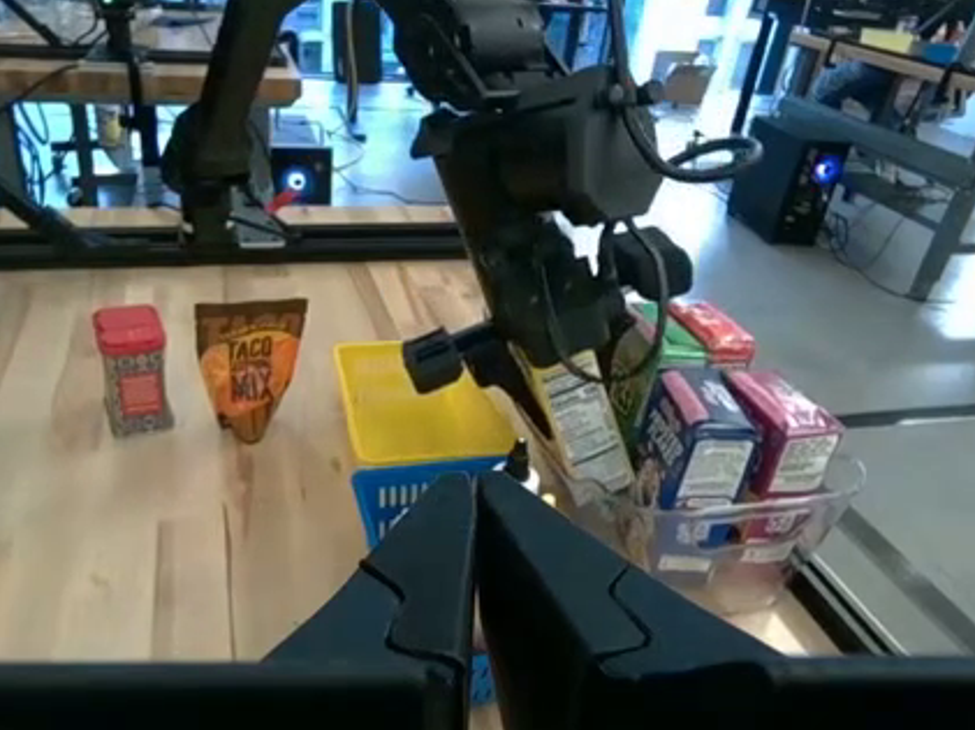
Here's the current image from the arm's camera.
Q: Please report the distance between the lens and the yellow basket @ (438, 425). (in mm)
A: Roughly 621 mm
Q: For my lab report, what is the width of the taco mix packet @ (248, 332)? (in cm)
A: Roughly 6.8 cm
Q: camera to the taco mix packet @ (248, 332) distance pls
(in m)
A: Roughly 0.546 m
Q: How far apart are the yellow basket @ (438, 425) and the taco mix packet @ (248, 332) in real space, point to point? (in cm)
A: Roughly 17.3 cm
